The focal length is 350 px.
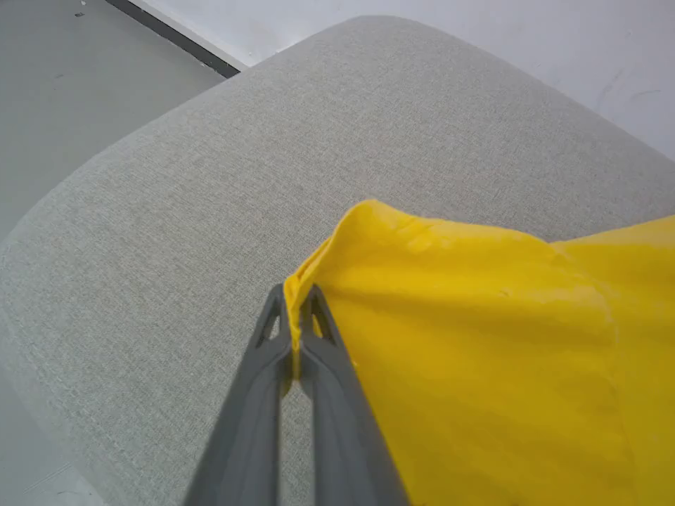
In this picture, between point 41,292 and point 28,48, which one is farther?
point 28,48

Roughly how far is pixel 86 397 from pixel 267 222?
5.17 inches

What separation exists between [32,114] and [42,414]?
1043 millimetres

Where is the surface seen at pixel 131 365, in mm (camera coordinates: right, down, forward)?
(-105, 58, 168)

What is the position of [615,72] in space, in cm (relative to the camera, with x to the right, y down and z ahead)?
(34.8, -22.6, 44.0)

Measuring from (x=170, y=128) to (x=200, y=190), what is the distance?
0.076 meters

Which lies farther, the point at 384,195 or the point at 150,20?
the point at 150,20

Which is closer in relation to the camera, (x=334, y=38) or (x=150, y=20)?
(x=334, y=38)

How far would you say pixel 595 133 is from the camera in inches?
12.98

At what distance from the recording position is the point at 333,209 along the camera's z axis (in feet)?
0.713

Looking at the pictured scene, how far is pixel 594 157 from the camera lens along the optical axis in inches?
11.73

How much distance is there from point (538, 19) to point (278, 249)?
493 millimetres

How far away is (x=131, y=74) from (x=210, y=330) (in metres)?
1.114

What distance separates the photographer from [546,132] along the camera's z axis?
0.303 meters

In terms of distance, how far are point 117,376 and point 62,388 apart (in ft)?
0.101

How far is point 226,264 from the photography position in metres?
0.192

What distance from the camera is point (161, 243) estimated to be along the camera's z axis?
0.197 meters

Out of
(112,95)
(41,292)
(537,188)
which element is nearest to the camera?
(41,292)

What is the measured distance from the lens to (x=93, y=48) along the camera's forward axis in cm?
99.5

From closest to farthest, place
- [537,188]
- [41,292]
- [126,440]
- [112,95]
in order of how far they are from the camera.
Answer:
[126,440], [41,292], [537,188], [112,95]

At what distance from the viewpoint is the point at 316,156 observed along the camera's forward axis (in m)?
0.241

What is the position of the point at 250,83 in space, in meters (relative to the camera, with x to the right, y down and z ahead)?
(-0.077, -0.150, 0.296)

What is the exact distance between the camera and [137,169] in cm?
22.7
